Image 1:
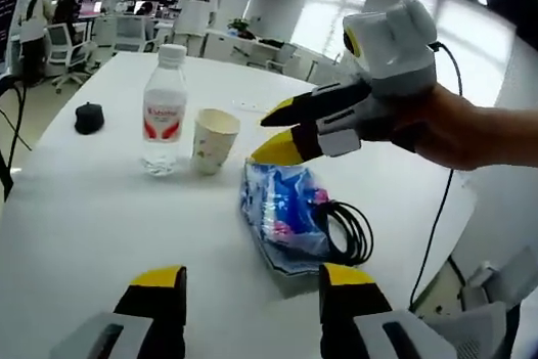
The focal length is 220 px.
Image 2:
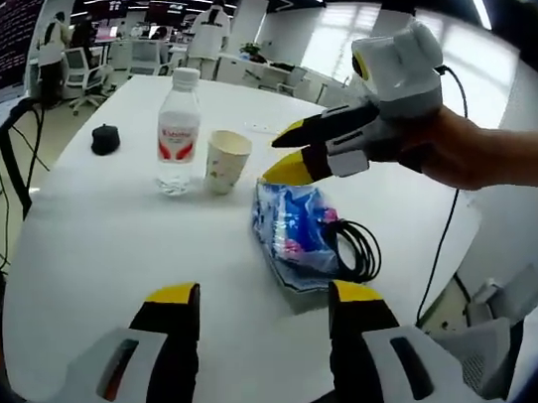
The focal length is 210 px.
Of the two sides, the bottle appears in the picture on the left.
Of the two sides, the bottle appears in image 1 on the left.
